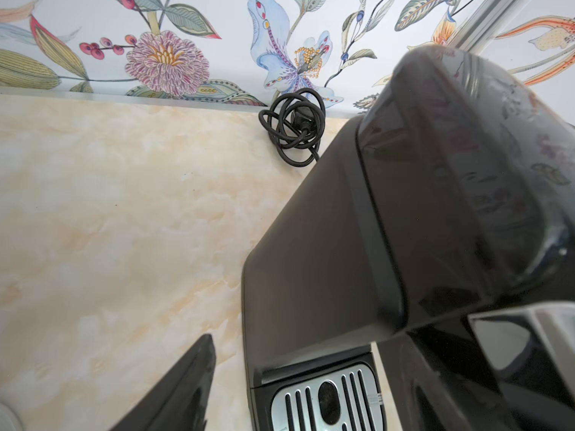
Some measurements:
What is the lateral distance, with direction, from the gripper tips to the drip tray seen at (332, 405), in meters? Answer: 0.02 metres right.
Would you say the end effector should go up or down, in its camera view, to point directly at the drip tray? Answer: Down.
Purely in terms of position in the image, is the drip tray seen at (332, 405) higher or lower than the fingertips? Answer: Lower.
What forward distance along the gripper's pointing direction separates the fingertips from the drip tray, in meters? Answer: 0.06 metres.
